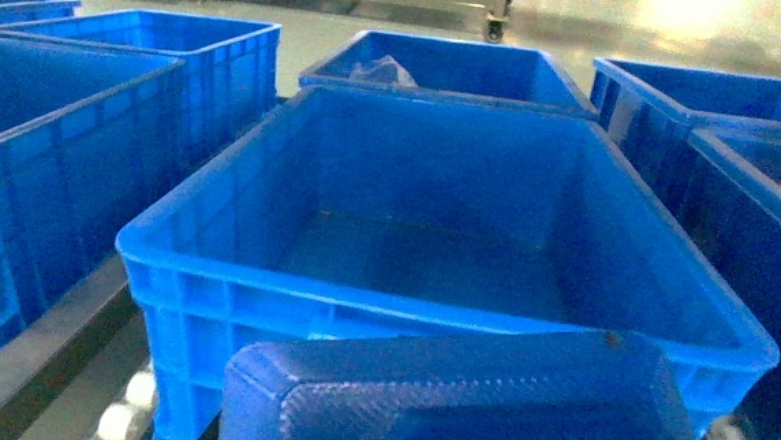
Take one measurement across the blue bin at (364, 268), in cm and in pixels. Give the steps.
Actual size ≈ 33.0 cm
Edge pixels: (130, 285), (691, 245)
Apparent size = √((691 - 130)² + (285 - 245)²) = 562 px
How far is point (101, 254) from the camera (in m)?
0.56
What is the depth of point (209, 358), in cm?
30.1
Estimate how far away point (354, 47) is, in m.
0.90
